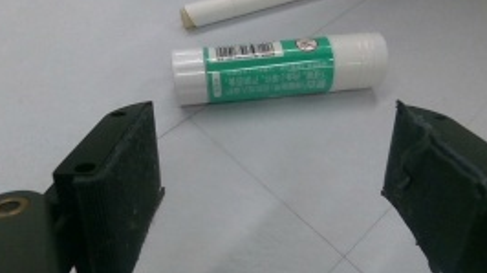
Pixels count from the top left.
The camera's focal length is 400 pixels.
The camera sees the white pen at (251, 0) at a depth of 22.0 cm.
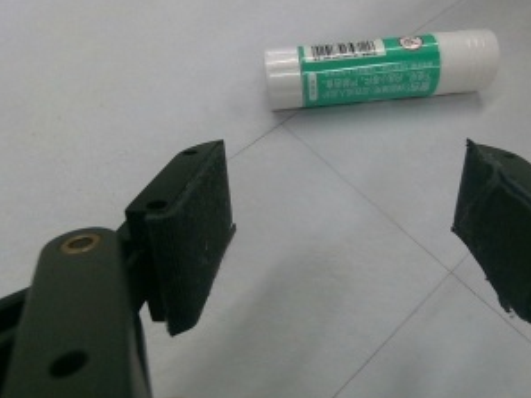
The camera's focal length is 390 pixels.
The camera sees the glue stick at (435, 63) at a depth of 15.6 cm.
